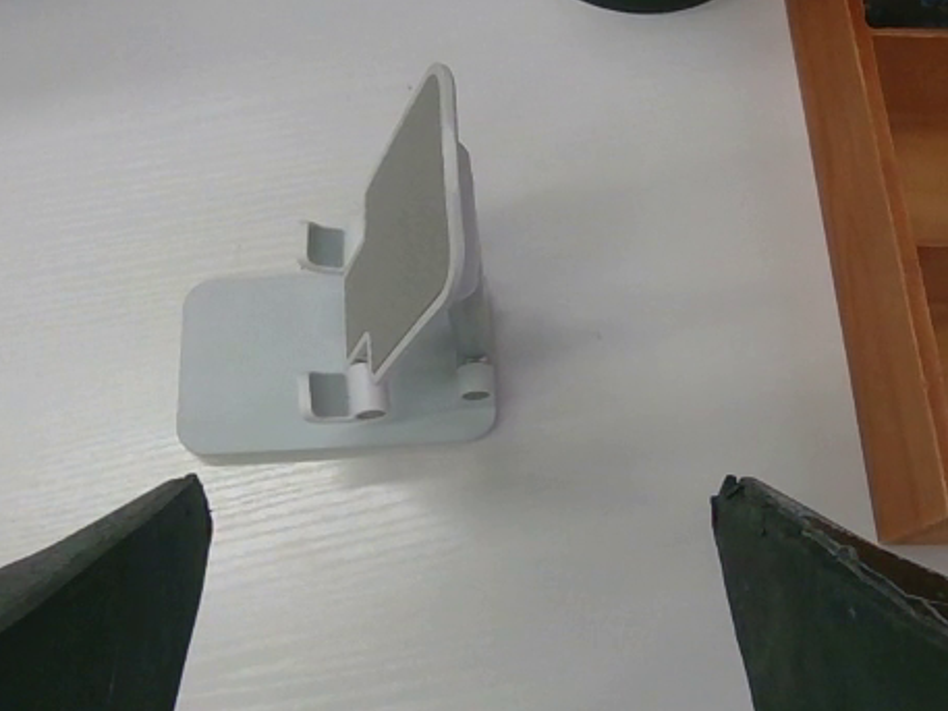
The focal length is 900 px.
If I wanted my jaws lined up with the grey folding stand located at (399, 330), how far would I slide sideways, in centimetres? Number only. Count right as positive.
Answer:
-1.7
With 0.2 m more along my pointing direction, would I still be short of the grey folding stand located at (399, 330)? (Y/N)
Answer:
N
